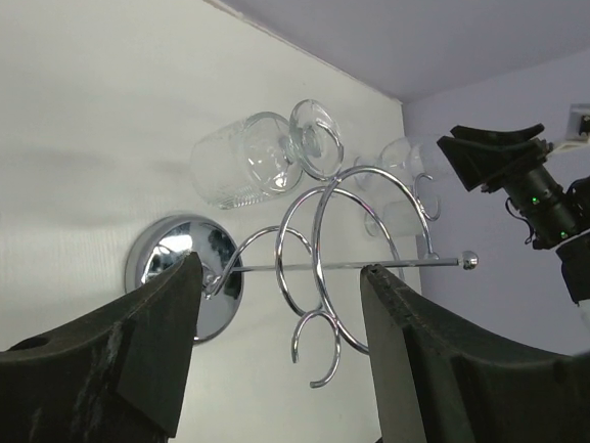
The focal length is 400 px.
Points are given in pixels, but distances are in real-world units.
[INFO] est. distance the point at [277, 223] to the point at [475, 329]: 20.1in
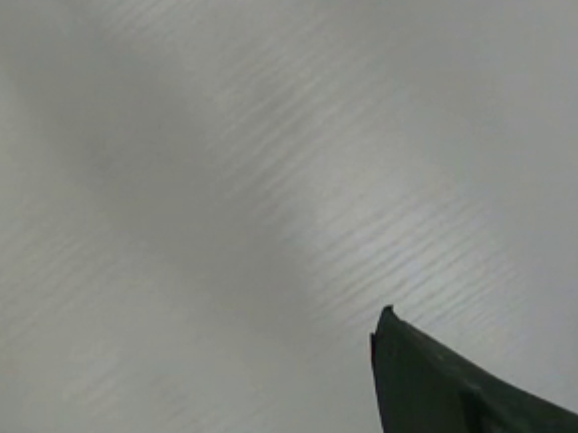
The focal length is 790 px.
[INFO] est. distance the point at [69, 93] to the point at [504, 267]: 6.8in
